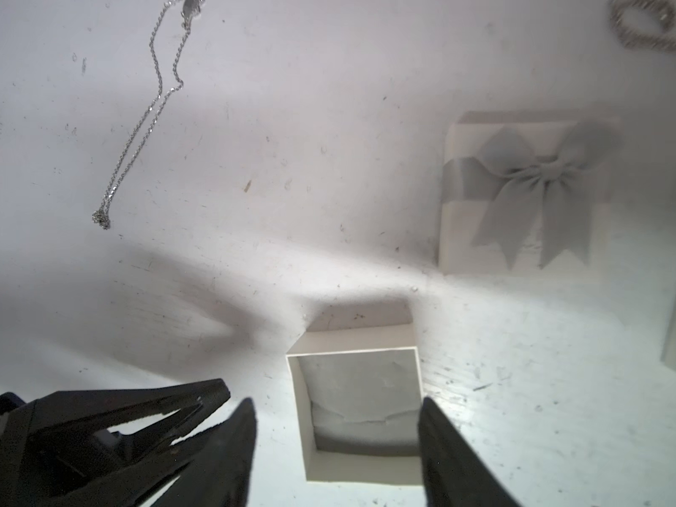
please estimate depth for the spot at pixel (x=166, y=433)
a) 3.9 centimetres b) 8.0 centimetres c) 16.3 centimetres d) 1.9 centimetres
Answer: c
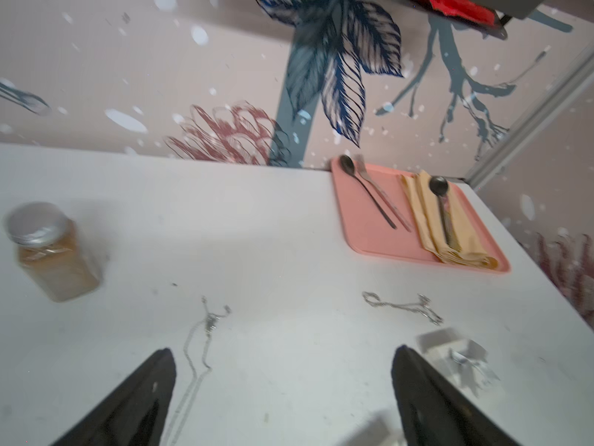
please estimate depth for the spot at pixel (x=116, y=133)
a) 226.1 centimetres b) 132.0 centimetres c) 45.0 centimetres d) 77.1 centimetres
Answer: c
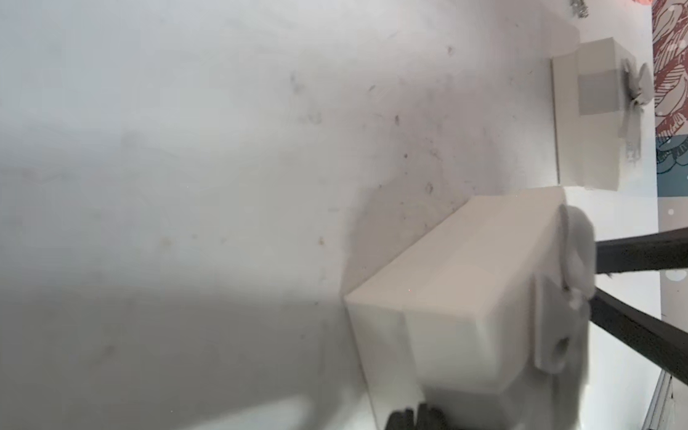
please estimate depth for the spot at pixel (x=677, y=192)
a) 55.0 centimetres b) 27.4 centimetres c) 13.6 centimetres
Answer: a
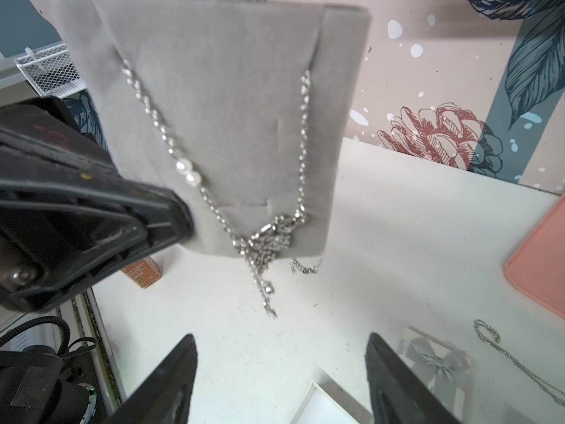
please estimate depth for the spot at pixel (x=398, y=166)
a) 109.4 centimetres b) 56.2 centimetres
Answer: b
